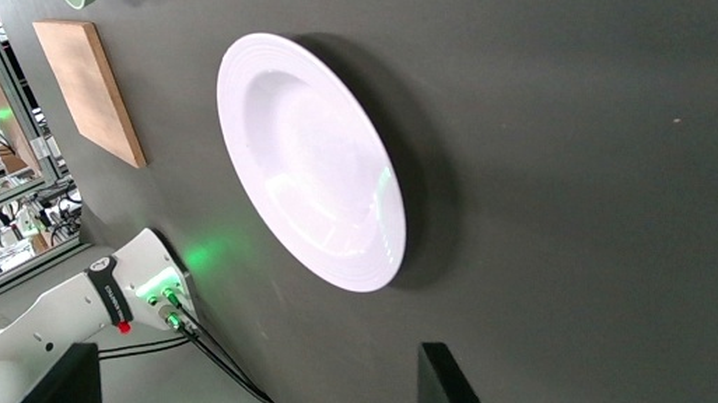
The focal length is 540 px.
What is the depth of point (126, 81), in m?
0.77
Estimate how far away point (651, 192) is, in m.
0.25
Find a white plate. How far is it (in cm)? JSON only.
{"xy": [311, 161], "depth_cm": 45.1}
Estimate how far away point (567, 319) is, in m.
0.32
